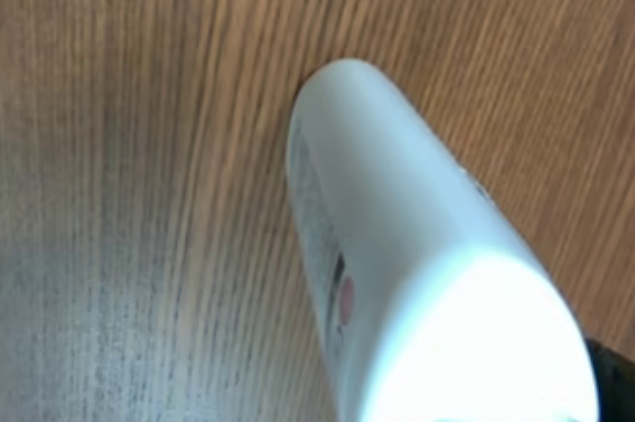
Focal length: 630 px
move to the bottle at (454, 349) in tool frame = Right 2.4cm, then up 1.8cm, then back 1.5cm
